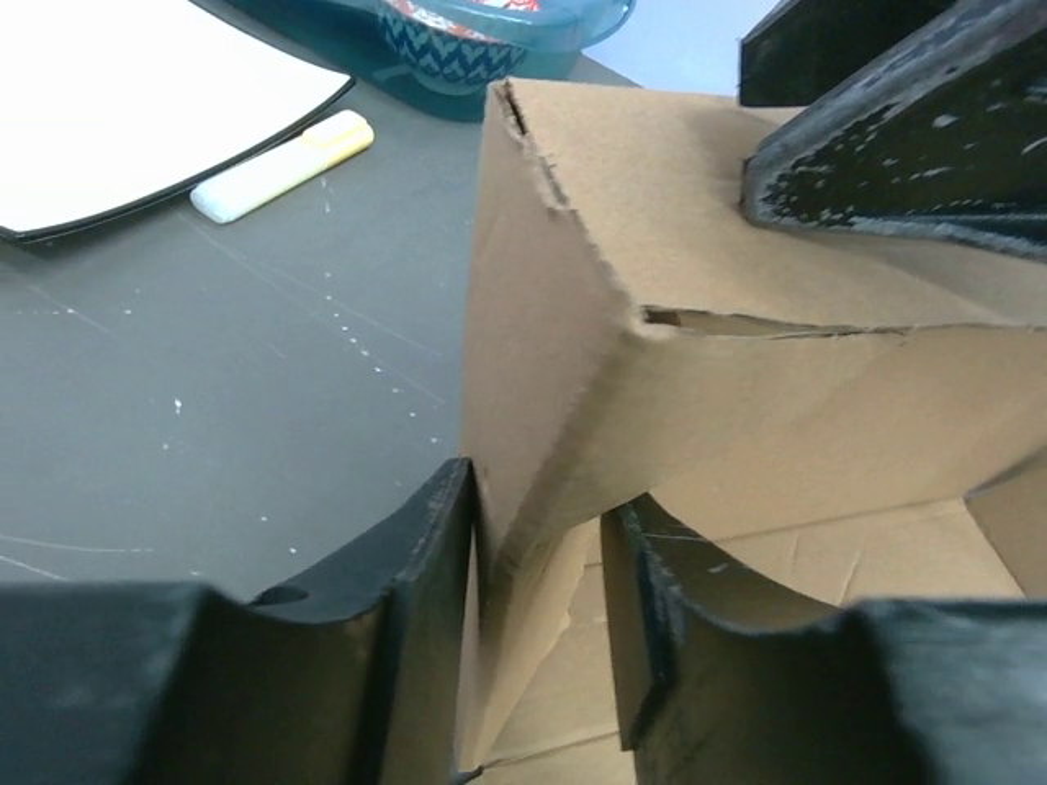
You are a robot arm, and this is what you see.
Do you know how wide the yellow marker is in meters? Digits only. 0.023
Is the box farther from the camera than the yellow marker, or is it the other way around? yellow marker
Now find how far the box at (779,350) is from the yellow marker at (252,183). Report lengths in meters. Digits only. 0.314
